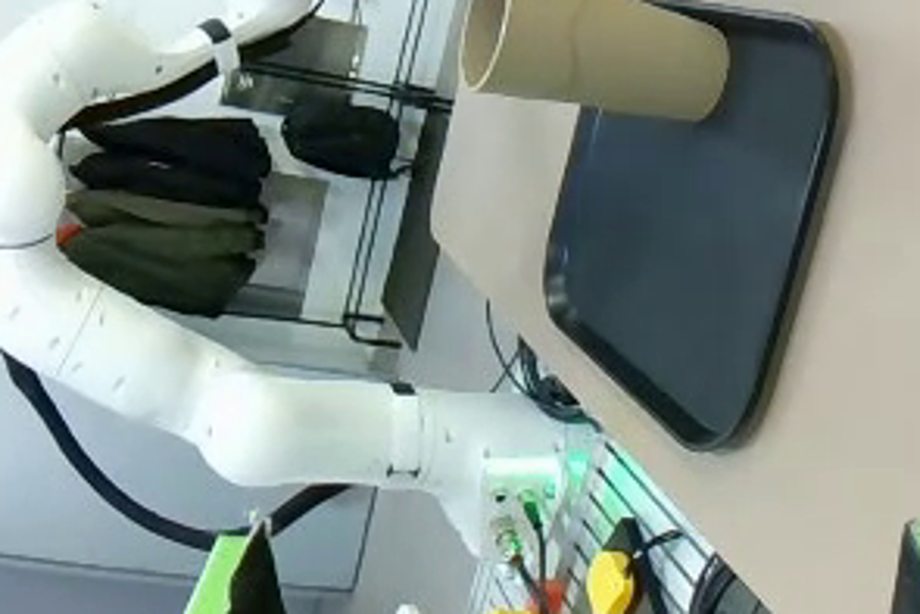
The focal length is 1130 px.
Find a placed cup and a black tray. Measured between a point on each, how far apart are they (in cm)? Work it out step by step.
Placed cup: at (559, 38), depth ≈ 66.0 cm
Black tray: at (684, 219), depth ≈ 74.5 cm
Gap in the image plane ≈ 13.3 cm
Depth gap = 74.5 − 66.0 = 8.5 cm
Straight-line distance = √(gap in the image plane² + depth gap²) = √(13.3² + 8.5²) = 15.8 cm
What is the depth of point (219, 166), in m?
4.133
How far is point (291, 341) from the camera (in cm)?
448.3
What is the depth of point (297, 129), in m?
4.223
